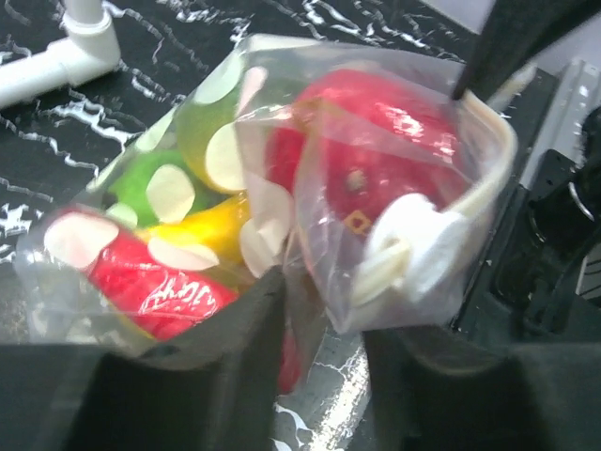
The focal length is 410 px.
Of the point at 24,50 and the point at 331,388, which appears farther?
the point at 24,50

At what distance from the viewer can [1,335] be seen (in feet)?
0.84

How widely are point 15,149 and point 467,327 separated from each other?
14.68 inches

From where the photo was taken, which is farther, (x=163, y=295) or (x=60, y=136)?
(x=60, y=136)

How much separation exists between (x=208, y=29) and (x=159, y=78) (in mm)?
84

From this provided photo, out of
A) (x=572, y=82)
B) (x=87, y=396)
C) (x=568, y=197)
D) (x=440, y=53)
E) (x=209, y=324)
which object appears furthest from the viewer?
(x=572, y=82)

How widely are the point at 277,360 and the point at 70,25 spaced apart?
316mm

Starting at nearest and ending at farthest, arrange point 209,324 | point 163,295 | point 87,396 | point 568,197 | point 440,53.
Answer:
point 87,396 → point 209,324 → point 163,295 → point 568,197 → point 440,53

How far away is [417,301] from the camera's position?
9.4 centimetres

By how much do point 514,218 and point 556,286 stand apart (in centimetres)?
7.3

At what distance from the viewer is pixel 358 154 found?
0.12 metres

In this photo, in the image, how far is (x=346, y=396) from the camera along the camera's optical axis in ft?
0.90

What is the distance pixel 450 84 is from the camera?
15.3 cm

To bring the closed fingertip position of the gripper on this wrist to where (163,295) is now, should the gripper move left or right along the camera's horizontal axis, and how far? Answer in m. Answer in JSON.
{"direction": "left", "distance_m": 0.063}

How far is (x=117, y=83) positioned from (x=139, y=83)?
1.7 centimetres

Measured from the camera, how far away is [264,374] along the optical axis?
0.11 m

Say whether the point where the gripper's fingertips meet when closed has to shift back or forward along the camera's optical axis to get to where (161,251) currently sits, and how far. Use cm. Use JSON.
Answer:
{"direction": "forward", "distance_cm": 3.0}

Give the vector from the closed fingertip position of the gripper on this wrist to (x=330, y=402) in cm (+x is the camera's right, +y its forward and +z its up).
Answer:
(1.2, 12.1, -10.0)

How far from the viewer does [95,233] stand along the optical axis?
183 millimetres

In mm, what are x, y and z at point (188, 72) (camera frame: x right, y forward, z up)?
(-103, 382, 141)

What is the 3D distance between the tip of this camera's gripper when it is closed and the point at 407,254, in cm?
6.1

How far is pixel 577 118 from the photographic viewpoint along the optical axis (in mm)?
468

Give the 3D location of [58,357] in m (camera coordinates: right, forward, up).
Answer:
(-0.020, 0.034, -0.011)

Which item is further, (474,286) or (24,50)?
(24,50)

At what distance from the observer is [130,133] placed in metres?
0.34

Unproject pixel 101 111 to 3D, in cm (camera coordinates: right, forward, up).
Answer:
(-16.3, 34.5, 9.4)

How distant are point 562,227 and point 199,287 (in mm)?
313
